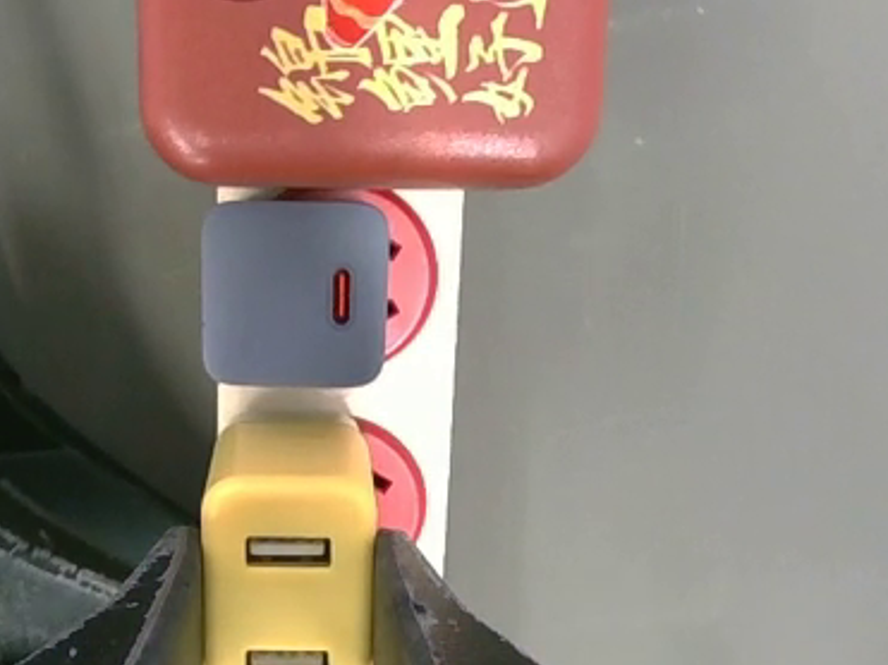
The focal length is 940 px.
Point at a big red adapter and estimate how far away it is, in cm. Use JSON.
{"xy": [376, 10], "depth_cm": 10.5}
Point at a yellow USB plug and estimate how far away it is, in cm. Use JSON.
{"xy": [286, 517], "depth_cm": 13.2}
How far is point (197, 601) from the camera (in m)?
0.123
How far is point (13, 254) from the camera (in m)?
0.214
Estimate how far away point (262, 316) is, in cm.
13.8
